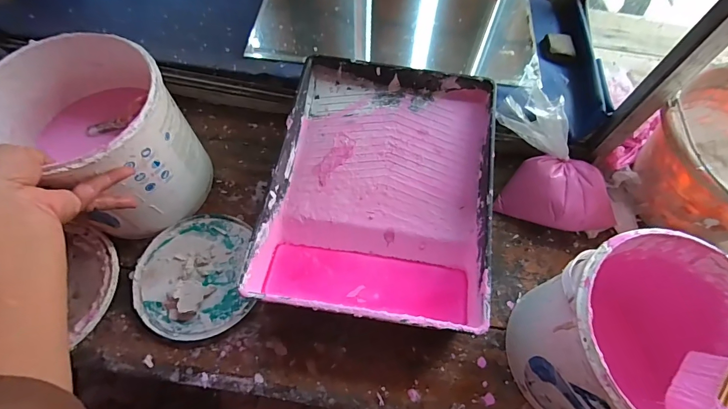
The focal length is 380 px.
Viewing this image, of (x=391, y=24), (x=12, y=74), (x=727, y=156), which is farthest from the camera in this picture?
(x=391, y=24)

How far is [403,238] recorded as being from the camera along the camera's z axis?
1.635 feet

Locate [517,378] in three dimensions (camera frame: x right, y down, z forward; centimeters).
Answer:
(18.3, 20.6, 44.4)

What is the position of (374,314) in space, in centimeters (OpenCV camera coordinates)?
(1.2, 11.9, 41.2)

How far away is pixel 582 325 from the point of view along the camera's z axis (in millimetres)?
303

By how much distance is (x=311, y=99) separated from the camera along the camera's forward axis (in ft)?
1.822

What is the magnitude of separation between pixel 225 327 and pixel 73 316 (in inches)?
7.03

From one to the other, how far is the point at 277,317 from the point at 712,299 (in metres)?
0.471

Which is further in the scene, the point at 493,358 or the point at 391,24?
the point at 391,24

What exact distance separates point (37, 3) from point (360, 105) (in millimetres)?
564

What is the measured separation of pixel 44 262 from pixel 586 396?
0.449m

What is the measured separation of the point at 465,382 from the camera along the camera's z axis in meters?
0.452

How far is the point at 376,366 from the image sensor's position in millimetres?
462

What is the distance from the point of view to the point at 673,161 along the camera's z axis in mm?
437

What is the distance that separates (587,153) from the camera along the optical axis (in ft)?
1.787

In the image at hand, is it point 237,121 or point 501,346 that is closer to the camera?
point 501,346

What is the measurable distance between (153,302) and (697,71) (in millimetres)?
676

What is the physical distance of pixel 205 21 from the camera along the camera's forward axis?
0.657 metres

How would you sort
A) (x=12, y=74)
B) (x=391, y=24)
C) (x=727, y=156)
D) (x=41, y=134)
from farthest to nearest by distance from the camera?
(x=391, y=24), (x=727, y=156), (x=41, y=134), (x=12, y=74)

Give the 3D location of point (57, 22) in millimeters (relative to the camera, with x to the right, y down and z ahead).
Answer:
(-488, -292, 627)

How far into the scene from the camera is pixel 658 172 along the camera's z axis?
468mm

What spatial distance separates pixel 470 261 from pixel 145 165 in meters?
0.399
